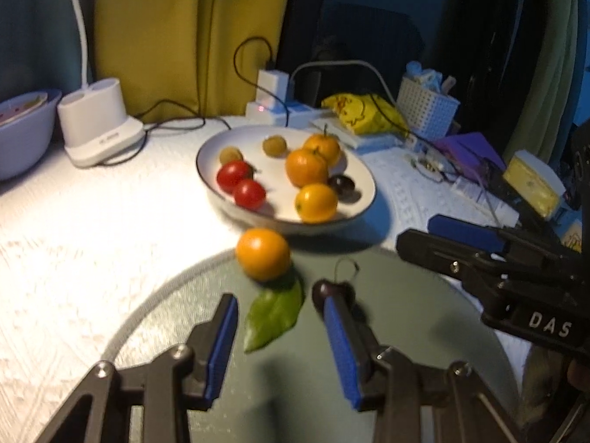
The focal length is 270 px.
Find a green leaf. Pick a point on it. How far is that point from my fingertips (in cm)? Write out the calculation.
Where the fingertips would meet: at (279, 306), depth ≈ 13.1 cm
Green leaf: at (275, 314), depth ≈ 16.0 cm
Forward = object depth − fingertip depth = 16.0 − 13.1 = 2.9 cm
Right of the fingertips ≈ -0.2 cm
Down from the fingertips ≈ 1.3 cm
Straight-line distance = √(forward² + right² + down²) = √(2.9² + (-0.2)² + 1.3²) = 3.2 cm
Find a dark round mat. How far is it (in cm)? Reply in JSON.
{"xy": [412, 347], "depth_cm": 15.8}
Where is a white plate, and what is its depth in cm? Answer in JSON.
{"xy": [204, 173], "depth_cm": 22.7}
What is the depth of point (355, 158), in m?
0.286
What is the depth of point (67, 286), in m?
0.143
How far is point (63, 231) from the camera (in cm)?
17.4
